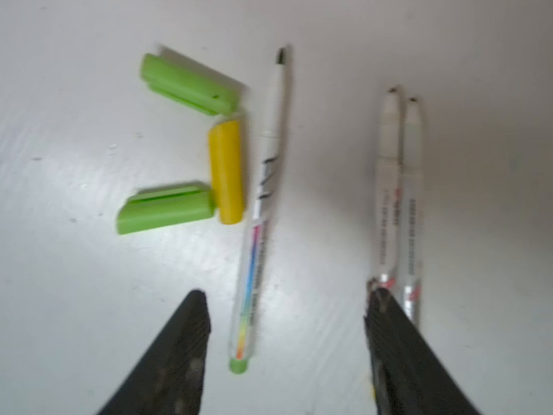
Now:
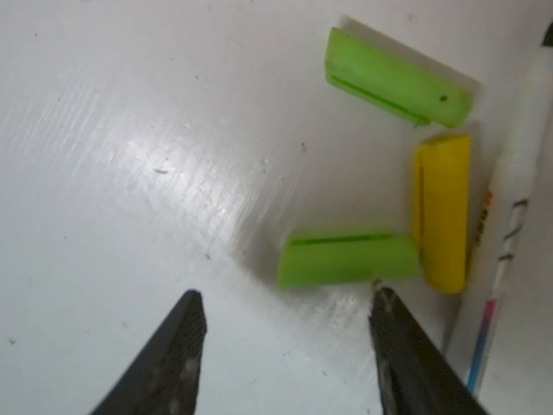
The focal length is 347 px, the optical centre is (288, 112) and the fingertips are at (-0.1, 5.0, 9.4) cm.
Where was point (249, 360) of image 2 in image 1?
[107, 297]
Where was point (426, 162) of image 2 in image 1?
[212, 139]
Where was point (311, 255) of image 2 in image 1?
[143, 209]
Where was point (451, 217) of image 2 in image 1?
[229, 174]
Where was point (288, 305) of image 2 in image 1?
[132, 250]
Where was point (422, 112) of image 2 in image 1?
[207, 106]
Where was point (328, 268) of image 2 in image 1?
[155, 217]
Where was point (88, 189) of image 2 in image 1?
out of view
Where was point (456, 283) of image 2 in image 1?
[234, 218]
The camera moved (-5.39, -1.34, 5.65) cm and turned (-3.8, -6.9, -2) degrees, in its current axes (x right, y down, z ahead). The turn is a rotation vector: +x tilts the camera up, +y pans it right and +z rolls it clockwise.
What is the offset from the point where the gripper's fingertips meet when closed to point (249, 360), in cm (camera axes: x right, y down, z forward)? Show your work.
In image 1: (107, 297)
Lens distortion: small
Corrected for the turn = (107, 297) rotated by (3.8, 6.9, 2) degrees = (156, 255)
Shift in y = 255 − 360 = -105 px
Pixels from centre = 255 − 112 = 143 px
Depth = (focal length × move down − pixels from centre × move ahead) ÷ shift = (347 × (-1.34) − 143 × 5.65) ÷ (-105) = (-464.98 − 807.95) ÷ (-105) = -1272.93 ÷ (-105) = 12.1 cm
Right of the camera ≈ -1.4 cm
Down from the camera ≈ 8.2 cm
From the fingertips = (right, down, depth) − fingertips = (-1.4, 8.2, 12.1) − (-0.1, 5.0, 9.4) = (-1.3, 3.2, 2.7) cm
Between the fingers? no
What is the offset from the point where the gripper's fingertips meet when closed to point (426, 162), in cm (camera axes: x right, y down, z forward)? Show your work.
In image 1: (212, 139)
Lens distortion: small
Corrected for the turn = (212, 139) rotated by (3.8, 6.9, 2) degrees = (255, 114)
Shift in x = 255 − 426 = -171 px
Pixels from centre = 255 − 288 = -33 px
Depth = (focal length × move right − pixels from centre × move ahead) ÷ shift = (347 × (-5.39) − (-33) × 5.65) ÷ (-171) = (-1870.33 − (-186.45)) ÷ (-171) = -1683.88 ÷ (-171) = 9.8 cm
Right of the camera = (x − centre x) × depth ÷ focal length = (426 − 288) × 9.8 ÷ 347 = 3.9 cm
Down from the camera = (y − centre y) × depth ÷ focal length = (162 − 112) × 9.8 ÷ 347 = 1.4 cm
From the fingertips = (right, down, depth) − fingertips = (3.9, 1.4, 9.8) − (-0.1, 5.0, 9.4) = (4.0, -3.6, 0.4) cm
Between the fingers? no
